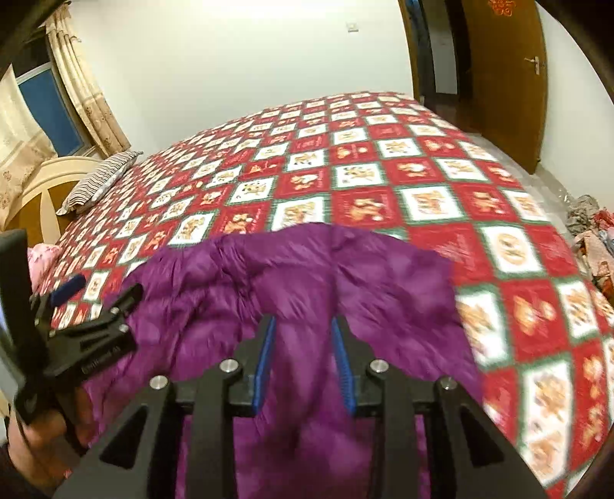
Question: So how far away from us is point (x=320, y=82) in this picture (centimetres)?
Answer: 149

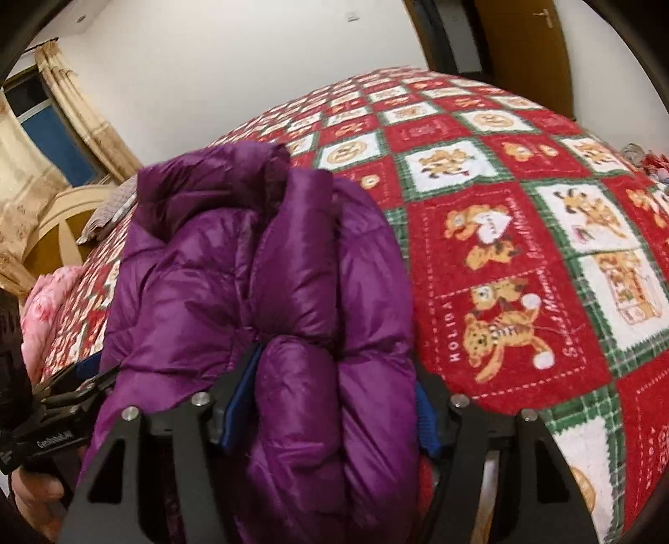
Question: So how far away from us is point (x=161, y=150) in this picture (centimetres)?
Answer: 178

